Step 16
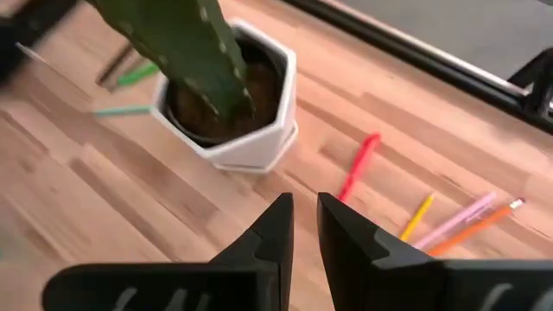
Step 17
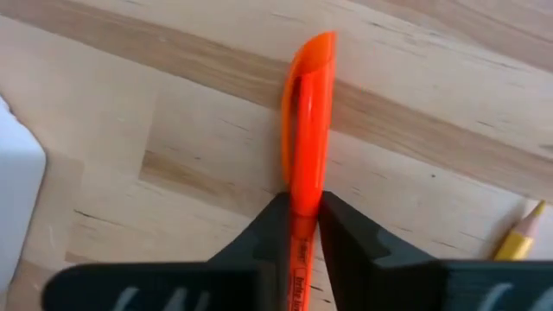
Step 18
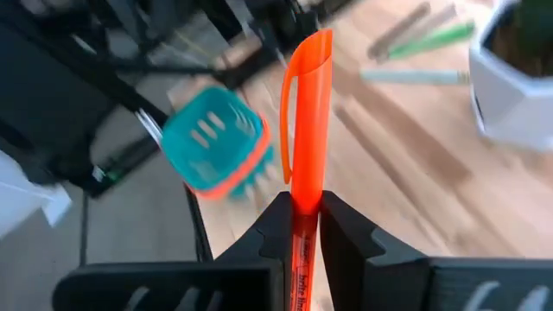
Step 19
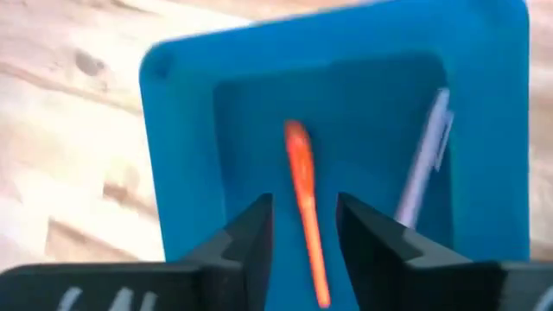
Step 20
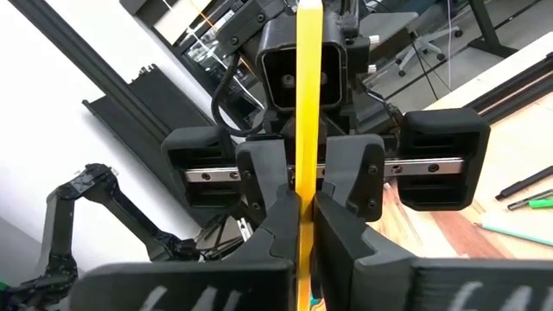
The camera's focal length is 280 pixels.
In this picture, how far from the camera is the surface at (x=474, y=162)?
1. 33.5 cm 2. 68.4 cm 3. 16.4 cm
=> 3
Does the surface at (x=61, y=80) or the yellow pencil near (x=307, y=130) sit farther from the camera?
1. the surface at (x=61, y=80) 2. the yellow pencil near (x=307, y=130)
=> 1
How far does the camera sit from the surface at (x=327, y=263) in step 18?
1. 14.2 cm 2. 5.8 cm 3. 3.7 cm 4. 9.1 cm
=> 4
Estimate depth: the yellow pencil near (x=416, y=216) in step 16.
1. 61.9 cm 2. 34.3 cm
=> 2
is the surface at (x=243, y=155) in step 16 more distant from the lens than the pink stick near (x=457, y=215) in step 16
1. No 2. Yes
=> 1
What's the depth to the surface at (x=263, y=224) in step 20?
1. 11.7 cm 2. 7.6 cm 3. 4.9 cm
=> 2
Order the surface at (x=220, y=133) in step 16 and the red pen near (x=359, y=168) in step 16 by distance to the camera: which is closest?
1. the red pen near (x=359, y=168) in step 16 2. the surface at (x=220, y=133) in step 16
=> 2
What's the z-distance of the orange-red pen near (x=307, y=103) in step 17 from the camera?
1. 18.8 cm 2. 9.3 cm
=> 2
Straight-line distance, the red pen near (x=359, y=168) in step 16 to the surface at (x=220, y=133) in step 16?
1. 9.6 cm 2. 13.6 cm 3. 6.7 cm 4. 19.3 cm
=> 4
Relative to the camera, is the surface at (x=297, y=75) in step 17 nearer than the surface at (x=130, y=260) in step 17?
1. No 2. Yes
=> 2
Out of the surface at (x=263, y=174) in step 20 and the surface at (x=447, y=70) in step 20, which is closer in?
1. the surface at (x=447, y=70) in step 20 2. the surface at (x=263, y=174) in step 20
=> 2
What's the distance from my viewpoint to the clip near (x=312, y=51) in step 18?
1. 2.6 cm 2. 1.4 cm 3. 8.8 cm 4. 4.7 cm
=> 3
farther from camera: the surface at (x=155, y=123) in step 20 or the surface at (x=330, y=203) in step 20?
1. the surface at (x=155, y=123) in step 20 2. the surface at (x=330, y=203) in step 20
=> 1
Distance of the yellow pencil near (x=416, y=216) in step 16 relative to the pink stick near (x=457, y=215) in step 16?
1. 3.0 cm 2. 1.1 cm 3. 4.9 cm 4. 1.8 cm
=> 3
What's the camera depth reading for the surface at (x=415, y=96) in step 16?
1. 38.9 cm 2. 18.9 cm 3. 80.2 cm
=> 1
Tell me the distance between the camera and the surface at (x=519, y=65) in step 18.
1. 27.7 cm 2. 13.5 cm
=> 1
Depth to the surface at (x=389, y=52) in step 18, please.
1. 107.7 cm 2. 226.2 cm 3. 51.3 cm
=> 3
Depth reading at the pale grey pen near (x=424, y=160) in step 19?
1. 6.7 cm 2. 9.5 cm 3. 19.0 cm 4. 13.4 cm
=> 3
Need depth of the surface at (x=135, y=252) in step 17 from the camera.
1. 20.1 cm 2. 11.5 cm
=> 2
